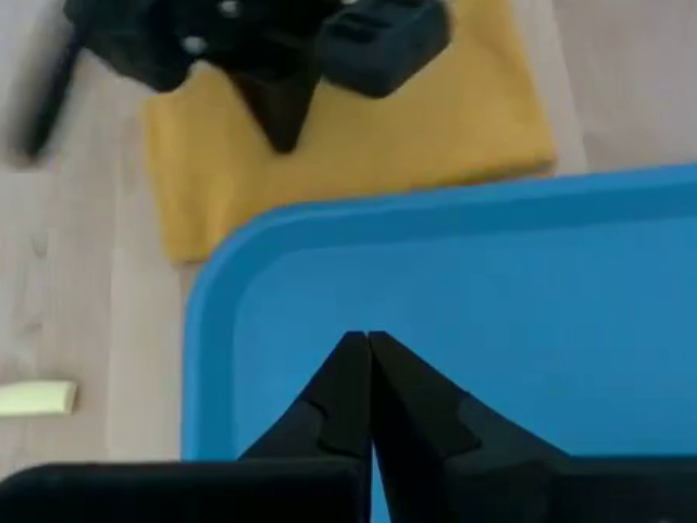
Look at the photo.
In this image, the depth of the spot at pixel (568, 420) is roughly 24 centimeters.
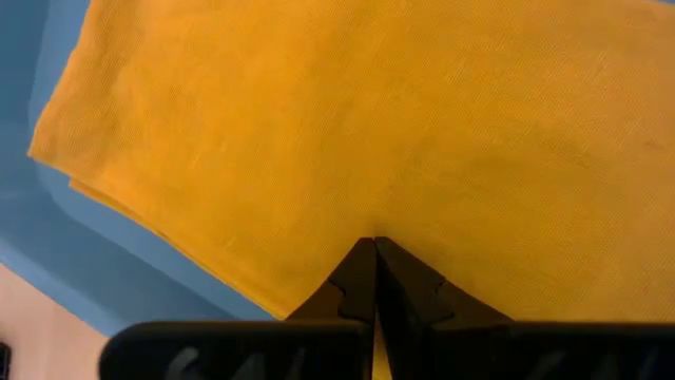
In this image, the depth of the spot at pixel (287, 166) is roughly 11 centimeters.
